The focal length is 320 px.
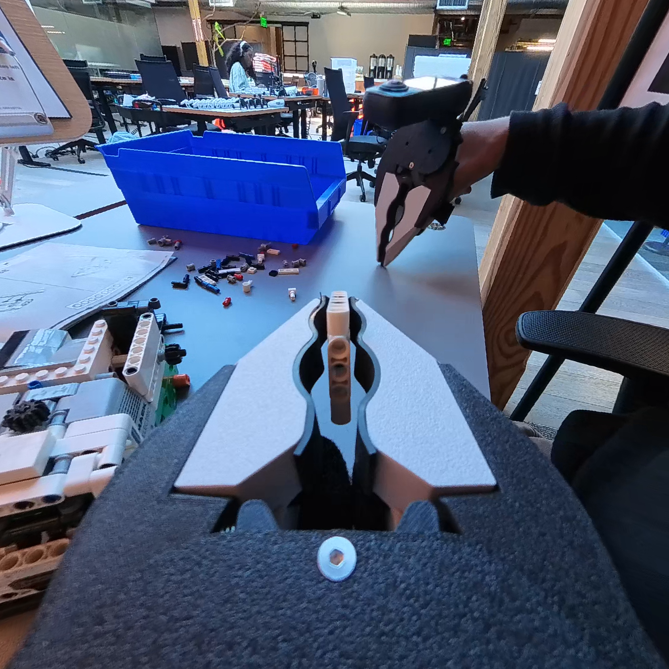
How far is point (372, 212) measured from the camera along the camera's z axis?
577 mm

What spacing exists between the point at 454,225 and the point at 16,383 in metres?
0.563

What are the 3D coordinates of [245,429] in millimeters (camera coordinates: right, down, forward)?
(-21, 22, 76)

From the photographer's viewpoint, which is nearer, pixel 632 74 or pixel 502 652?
pixel 502 652

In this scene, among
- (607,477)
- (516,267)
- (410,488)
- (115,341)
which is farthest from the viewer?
(516,267)

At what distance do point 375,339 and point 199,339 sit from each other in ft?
0.719

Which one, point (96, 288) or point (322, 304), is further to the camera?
point (96, 288)

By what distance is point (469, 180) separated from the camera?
35.6cm

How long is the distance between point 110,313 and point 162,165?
0.313 meters

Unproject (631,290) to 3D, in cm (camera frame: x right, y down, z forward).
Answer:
(183.3, -27.1, 191.8)

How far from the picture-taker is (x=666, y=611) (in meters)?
0.159

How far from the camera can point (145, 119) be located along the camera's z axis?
2555mm

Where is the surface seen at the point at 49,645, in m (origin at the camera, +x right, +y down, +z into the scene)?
(-0.039, 0.043, 0.045)

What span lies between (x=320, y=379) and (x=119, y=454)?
0.140 meters

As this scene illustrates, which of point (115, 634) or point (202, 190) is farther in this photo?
point (202, 190)

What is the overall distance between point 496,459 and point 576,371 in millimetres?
1617

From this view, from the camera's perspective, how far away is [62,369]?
0.162 meters

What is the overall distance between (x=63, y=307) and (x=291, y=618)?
352mm

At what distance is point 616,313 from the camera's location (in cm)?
170.5

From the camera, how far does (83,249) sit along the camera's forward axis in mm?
409

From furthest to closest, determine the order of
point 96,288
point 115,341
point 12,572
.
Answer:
point 96,288 → point 115,341 → point 12,572

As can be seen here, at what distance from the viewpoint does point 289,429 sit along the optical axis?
76 millimetres

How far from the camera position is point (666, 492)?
0.681ft
